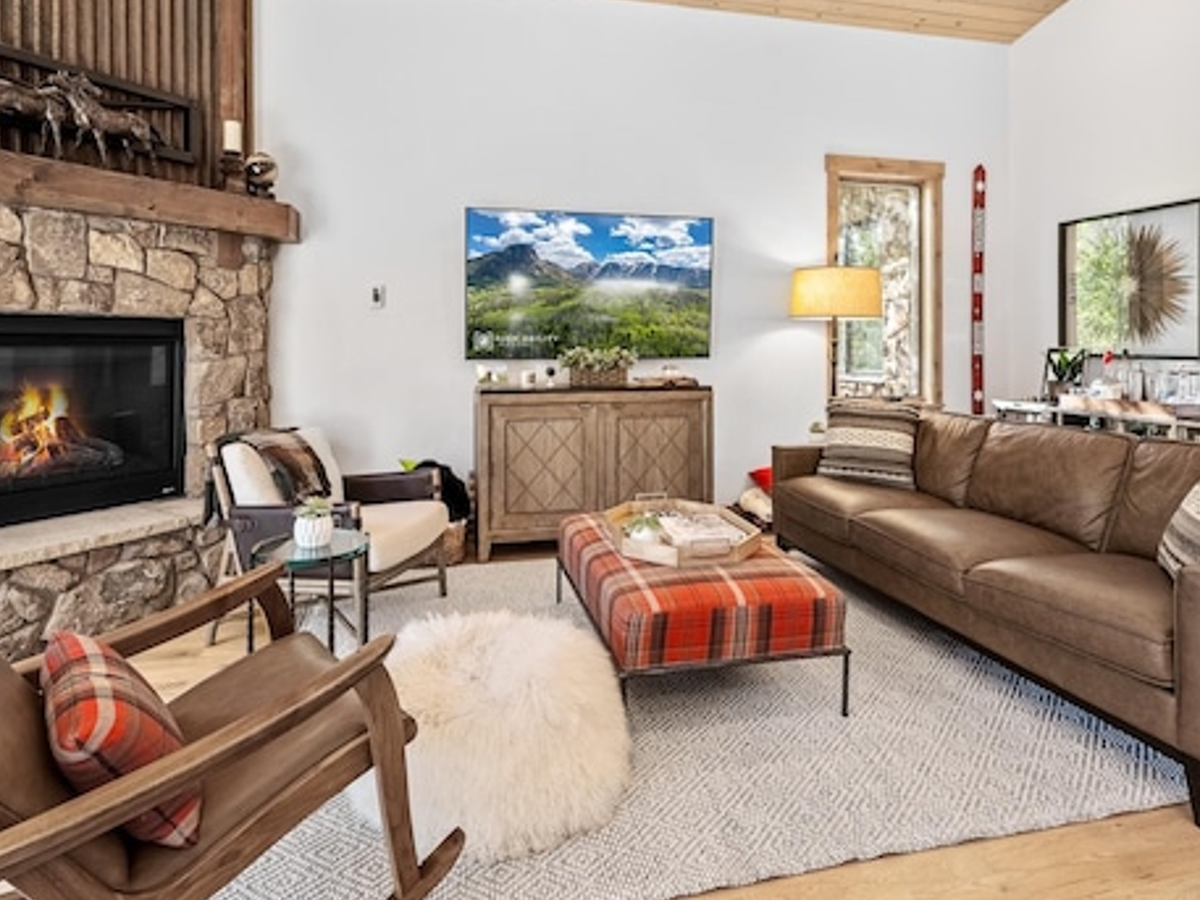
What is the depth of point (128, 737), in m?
1.240
